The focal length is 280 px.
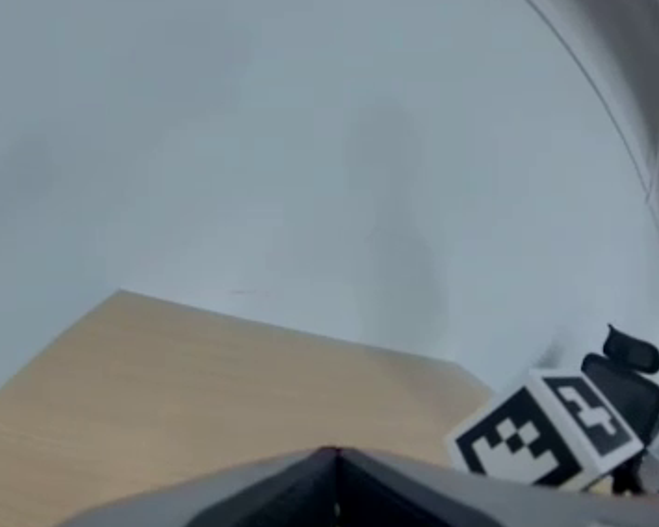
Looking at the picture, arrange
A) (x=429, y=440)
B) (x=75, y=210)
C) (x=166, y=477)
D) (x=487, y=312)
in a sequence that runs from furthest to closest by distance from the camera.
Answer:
(x=487, y=312)
(x=75, y=210)
(x=429, y=440)
(x=166, y=477)

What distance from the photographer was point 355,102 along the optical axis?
58.9 centimetres

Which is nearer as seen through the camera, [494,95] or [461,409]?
[461,409]

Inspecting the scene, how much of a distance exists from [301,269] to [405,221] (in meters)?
0.280

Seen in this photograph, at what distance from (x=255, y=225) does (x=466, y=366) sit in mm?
806

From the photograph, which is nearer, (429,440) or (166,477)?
(166,477)

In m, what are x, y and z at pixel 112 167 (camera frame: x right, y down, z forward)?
(-0.406, -0.197, 0.450)

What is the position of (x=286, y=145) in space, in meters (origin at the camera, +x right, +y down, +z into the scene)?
(-0.085, -0.241, 0.559)

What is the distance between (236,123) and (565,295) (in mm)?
1352

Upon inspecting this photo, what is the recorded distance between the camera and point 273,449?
235mm

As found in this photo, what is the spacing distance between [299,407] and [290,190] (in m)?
0.421

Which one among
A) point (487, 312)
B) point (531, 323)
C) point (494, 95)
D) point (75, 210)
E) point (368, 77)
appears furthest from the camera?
point (531, 323)

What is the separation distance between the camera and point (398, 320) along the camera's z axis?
721 millimetres

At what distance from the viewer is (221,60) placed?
0.486m

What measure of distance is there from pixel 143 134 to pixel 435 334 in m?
0.862

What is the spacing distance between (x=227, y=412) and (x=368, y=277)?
471 millimetres

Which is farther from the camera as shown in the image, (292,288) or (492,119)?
(492,119)

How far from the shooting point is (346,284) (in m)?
0.653

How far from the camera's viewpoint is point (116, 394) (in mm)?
220

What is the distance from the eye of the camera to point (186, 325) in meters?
0.438

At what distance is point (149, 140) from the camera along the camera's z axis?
468mm

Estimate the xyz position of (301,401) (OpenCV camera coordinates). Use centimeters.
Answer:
(-3.7, 18.3, 34.1)

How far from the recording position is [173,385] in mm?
274
